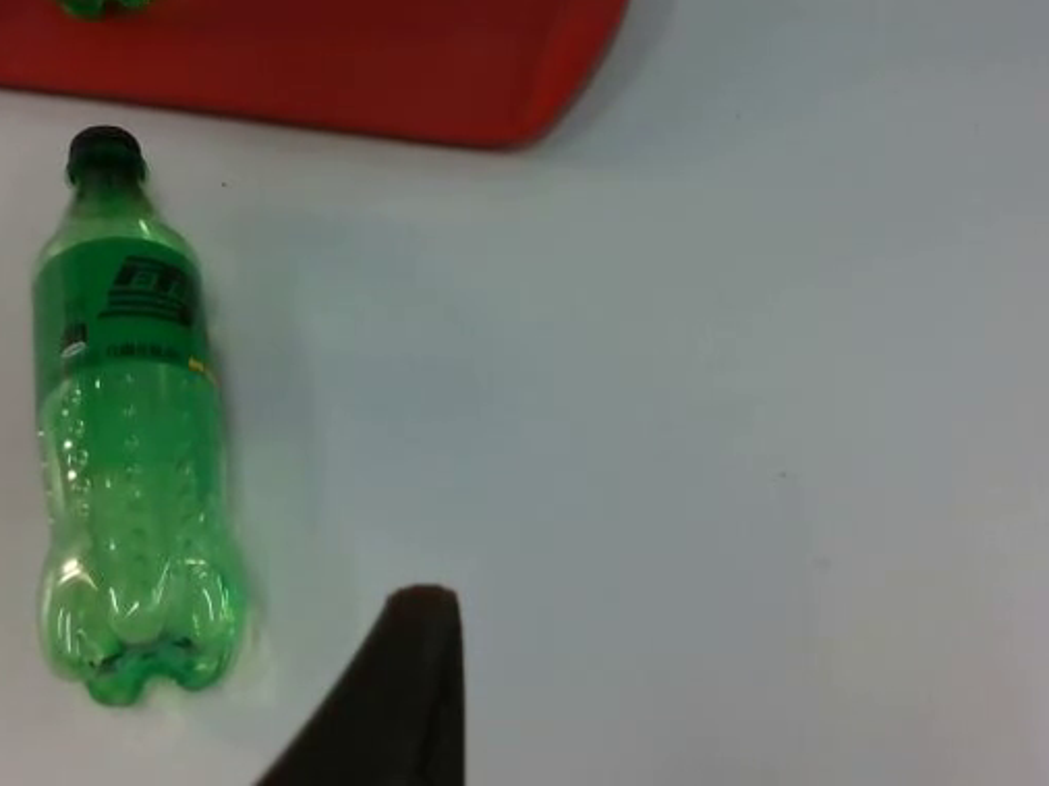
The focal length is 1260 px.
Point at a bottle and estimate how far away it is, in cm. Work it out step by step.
Pixel: (144, 573)
Endpoints: (38, 418), (220, 414)
Size in pixels = √((220 - 38)² + (418 - 414)²) = 182 px
Actual size ≈ 5.9 cm
Depth = focal length · actual size / size in pixels = 1260 · 5.9 / 182 = 40.8 cm
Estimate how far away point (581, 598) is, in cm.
43.2
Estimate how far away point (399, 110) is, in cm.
58.7
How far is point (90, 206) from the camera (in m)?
0.489
